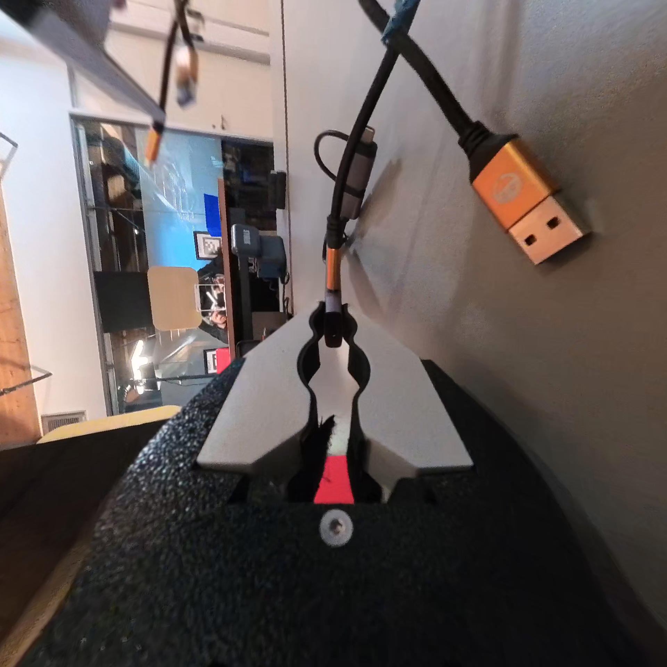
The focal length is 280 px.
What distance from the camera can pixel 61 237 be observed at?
10.024 ft

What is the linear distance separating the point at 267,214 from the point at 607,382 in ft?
13.812

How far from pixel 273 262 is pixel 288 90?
0.245 metres

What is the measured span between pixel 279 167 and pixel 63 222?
3.911m

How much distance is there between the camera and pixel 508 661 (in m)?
0.037

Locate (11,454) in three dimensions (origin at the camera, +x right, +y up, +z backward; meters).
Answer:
(-0.443, -0.167, -0.385)

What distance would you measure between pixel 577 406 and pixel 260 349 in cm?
9.3

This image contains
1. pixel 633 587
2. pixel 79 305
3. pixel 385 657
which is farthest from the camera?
pixel 79 305

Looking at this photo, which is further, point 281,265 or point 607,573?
point 281,265

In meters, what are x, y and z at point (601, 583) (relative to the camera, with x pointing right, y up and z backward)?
(0.064, -0.060, -0.067)

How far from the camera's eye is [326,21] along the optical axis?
23.0cm

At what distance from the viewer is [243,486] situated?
6.1cm

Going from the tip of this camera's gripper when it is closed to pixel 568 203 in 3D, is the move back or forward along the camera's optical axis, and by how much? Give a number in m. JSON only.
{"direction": "back", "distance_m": 0.083}

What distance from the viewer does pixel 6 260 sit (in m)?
2.881

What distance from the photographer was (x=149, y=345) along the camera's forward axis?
5.232 ft

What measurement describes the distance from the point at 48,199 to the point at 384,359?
4.444 metres

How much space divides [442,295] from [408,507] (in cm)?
8.5

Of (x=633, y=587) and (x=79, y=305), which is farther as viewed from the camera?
(x=79, y=305)

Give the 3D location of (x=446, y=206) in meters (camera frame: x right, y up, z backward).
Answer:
(0.045, 0.050, -0.110)

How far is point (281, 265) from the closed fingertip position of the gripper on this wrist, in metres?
0.371

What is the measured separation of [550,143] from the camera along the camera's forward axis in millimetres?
73

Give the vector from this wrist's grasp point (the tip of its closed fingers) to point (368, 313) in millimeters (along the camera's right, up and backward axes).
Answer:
(23, -2, -32)

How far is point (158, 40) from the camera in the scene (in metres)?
3.178

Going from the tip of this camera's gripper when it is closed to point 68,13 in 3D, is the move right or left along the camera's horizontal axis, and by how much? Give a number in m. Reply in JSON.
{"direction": "left", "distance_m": 0.130}

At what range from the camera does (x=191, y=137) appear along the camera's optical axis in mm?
3389

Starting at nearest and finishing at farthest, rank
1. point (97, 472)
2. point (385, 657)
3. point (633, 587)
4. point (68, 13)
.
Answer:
point (385, 657) → point (633, 587) → point (68, 13) → point (97, 472)

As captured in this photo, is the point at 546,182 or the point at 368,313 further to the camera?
the point at 368,313
